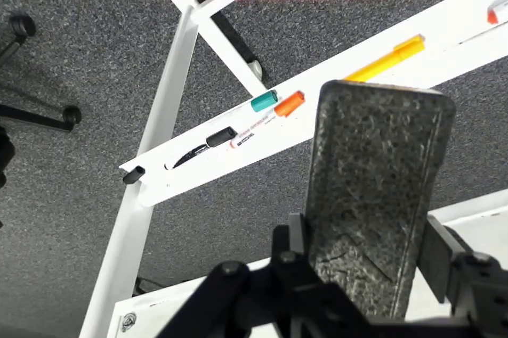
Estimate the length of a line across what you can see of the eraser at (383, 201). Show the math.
Actual size ≈ 5.1 cm
Edge pixels: (307, 190), (428, 208)
Size in the image = √((428 - 307)² + (208 - 190)²) = 122 px
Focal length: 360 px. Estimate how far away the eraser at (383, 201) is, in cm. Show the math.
Distance = focal length · actual size / size in the image = 360 · 5.1 / 122 = 15.0 cm
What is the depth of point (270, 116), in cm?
51.2
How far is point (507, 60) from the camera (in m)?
1.352
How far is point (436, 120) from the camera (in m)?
0.144
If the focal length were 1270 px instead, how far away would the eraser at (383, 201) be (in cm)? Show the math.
Distance = focal length · actual size / size in the image = 1270 · 5.1 / 122 = 53.1 cm
